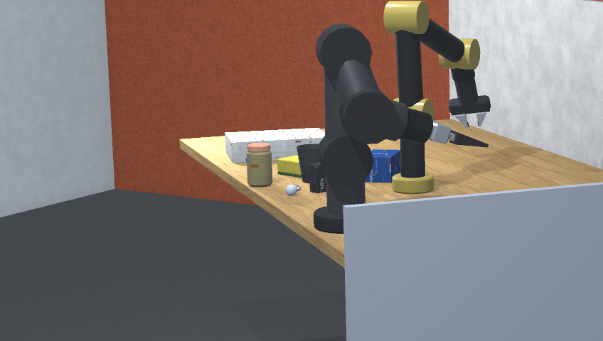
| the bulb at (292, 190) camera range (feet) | 11 |
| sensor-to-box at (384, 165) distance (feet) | 11 |
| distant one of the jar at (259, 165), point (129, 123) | point (129, 123) |
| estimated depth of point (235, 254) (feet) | 19 |
